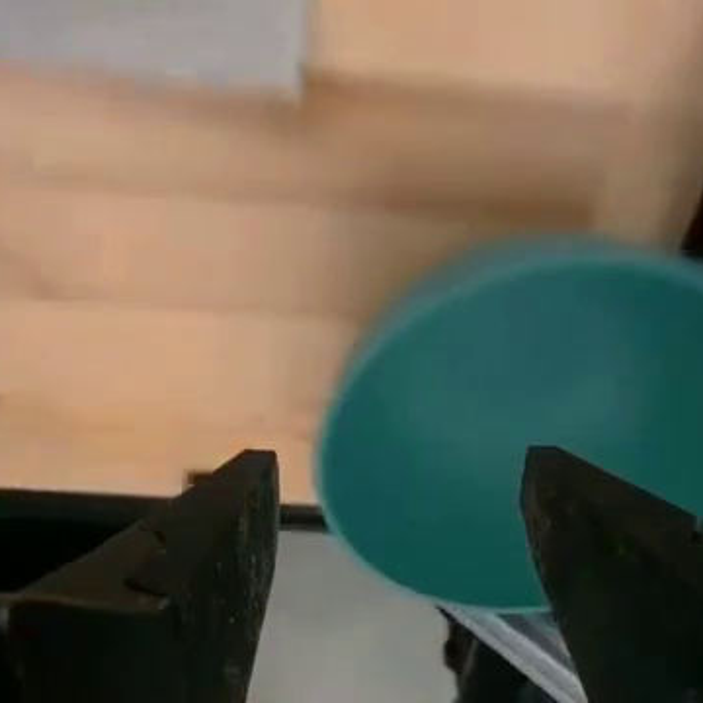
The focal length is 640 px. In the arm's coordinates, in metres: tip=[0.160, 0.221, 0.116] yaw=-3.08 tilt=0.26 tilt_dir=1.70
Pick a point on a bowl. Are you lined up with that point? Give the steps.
Bowl: at (559, 422)
Where the gripper would land: (374, 187)
Gap right in the image ≈ 0.075 m
Gap up in the image ≈ -0.089 m
Image right, in the arm's axes = (cos(yaw), sin(yaw)) = (cos(-3.08), sin(-3.08)) = (-0.998, -0.062)
Image up, in the arm's axes = (-sin(yaw), cos(yaw)) = (0.062, -0.998)
Move = gap right * image right + gap up * image up = 0.075 * (-0.998, -0.062) + (-0.089) * (0.062, -0.998) = (-0.080, 0.084) m
Goal = tip + move = (0.160, 0.221) + (-0.080, 0.084) = (0.080, 0.305) m
Distance to move = sqrt((-0.080)^2 + 0.084^2) = 0.116 m
Lined up (within 0.02 m)? 0.116 >= 0.02, so no
